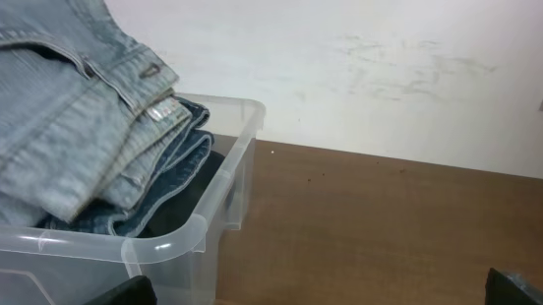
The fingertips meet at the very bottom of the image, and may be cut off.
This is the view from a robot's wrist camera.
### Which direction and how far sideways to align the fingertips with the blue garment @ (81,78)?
16.8 centimetres left

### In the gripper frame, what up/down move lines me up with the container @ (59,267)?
5.2 centimetres down

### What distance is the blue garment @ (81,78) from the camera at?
23.3 centimetres

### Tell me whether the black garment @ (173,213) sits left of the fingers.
yes

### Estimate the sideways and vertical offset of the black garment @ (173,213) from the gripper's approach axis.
10.9 centimetres left / 6.4 centimetres down

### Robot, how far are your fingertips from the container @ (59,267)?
16.8 centimetres

